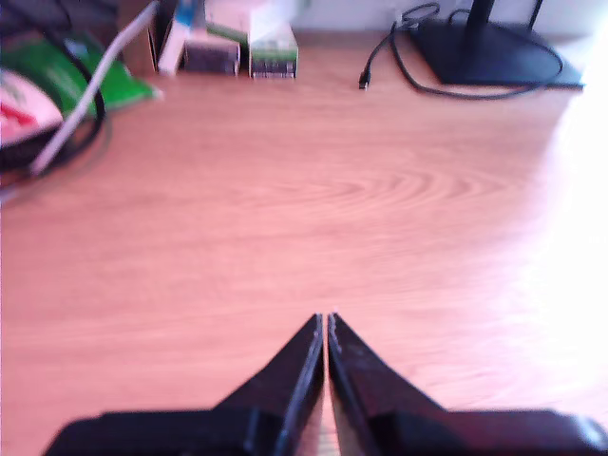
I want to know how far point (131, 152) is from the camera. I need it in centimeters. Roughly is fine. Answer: About 34 cm.
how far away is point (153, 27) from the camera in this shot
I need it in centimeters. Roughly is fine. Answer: About 42 cm.
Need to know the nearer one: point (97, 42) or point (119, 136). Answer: Point (119, 136).
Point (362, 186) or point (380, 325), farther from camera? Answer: Point (362, 186).
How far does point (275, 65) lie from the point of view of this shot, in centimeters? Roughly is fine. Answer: About 44 cm.
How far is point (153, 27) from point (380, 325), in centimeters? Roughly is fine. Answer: About 36 cm.
